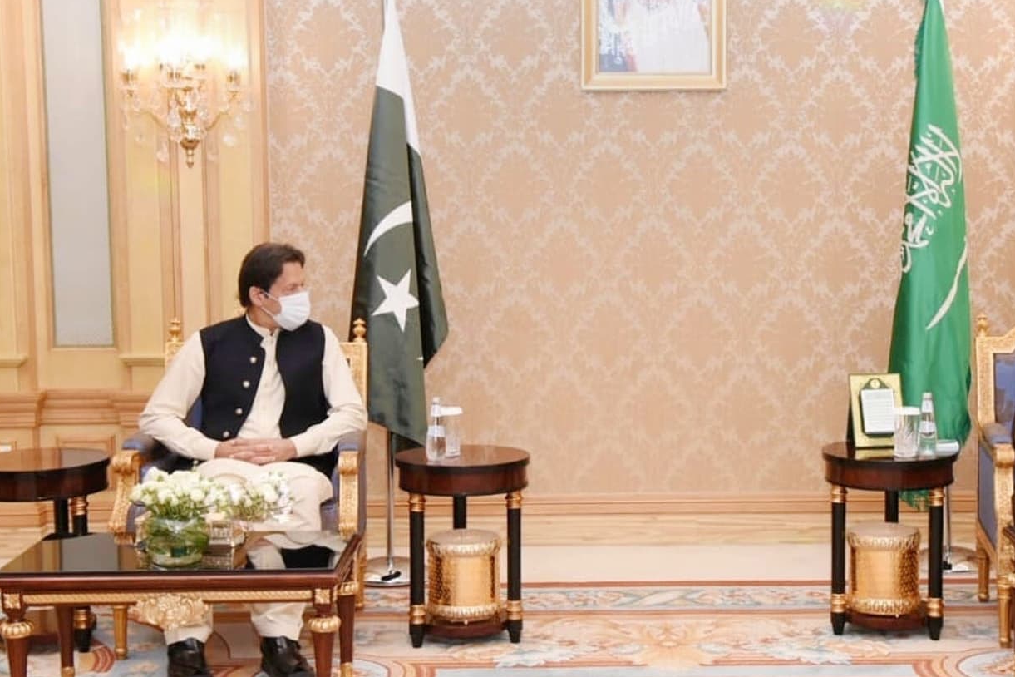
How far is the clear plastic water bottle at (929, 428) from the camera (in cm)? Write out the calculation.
Edge pixels: (928, 392), (928, 456)
Actual size ~ 24.4 cm
Apparent size = 456 - 392 = 64 px
Focal length ~ 1440 px
Depth = focal length * actual size / apparent size = 1440 * 24.4 / 64 = 549.0 cm
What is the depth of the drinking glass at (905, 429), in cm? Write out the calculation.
Edge pixels: (908, 406), (905, 458)
Actual size ~ 19.4 cm
Apparent size = sqrt((908 - 905)**2 + (458 - 406)**2) = 52 px
Depth = focal length * actual size / apparent size = 1440 * 19.4 / 52 = 537.2 cm
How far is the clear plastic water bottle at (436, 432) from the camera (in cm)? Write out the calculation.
Edge pixels: (438, 398), (433, 460)
Actual size ~ 23.2 cm
Apparent size = sqrt((438 - 433)**2 + (460 - 398)**2) = 62 px
Depth = focal length * actual size / apparent size = 1440 * 23.2 / 62 = 538.8 cm
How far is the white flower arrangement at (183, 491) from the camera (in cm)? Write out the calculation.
Edge pixels: (132, 491), (222, 496)
Actual size ~ 25.7 cm
Apparent size = sqrt((222 - 132)**2 + (496 - 491)**2) = 90 px
Depth = focal length * actual size / apparent size = 1440 * 25.7 / 90 = 411.2 cm
